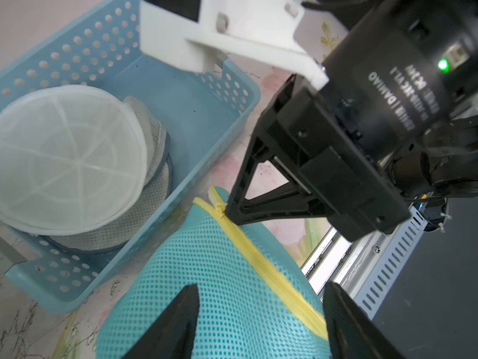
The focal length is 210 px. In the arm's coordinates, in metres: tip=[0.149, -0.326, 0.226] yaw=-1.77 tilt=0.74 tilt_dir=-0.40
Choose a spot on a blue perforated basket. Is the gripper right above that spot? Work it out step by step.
Blue perforated basket: at (92, 54)
Where the gripper would land: (247, 274)
Gap right in the image ~ -0.195 m
Gap up in the image ~ 0.240 m
Image right, in the arm's axes = (cos(yaw), sin(yaw)) = (cos(-1.77), sin(-1.77)) = (-0.198, -0.980)
Image up, in the arm's axes = (-sin(yaw), cos(yaw)) = (0.980, -0.198)
Move = gap right * image right + gap up * image up = -0.195 * (-0.198, -0.980) + 0.240 * (0.980, -0.198) = (0.274, 0.144) m
New position = tip + move = (0.149, -0.326) + (0.274, 0.144) = (0.423, -0.182) m
Distance to move = sqrt(0.274**2 + 0.144**2) = 0.310 m
Lined up (within 0.02 m)? 0.310 >= 0.02, so no
